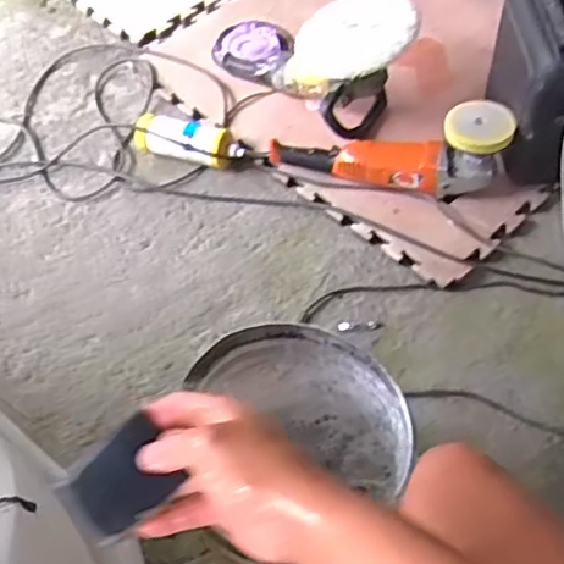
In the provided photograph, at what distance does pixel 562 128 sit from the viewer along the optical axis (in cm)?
117.6

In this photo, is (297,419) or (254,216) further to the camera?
(254,216)

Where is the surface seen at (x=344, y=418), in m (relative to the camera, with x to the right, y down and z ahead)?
(0.095, 0.206, 1.018)

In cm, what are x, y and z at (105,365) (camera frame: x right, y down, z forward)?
(-33.0, 15.8, 128.8)

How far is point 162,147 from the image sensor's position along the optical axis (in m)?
1.567

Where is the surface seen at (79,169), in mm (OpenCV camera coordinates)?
(-460, -256, 1589)

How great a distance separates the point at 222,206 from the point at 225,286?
0.211 meters

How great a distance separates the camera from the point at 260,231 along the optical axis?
1.450 m

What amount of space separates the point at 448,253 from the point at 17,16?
1.438 meters

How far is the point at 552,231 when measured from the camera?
129.6cm

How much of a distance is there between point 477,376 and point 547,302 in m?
0.187

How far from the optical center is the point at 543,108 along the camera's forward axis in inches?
46.23

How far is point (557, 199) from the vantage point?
50.02 inches

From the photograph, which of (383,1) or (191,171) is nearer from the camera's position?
(383,1)

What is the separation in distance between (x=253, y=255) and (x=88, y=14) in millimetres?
991

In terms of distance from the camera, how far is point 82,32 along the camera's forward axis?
188.8 centimetres

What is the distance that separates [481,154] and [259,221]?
1.566 ft

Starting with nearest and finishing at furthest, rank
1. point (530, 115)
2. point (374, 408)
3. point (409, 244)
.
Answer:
1. point (374, 408)
2. point (530, 115)
3. point (409, 244)

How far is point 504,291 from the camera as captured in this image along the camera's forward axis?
1.246 m

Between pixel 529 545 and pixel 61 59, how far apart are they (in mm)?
1741

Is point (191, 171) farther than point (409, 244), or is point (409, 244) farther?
point (191, 171)

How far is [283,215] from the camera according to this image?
1467 mm

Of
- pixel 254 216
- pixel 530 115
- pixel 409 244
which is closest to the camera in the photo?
pixel 530 115
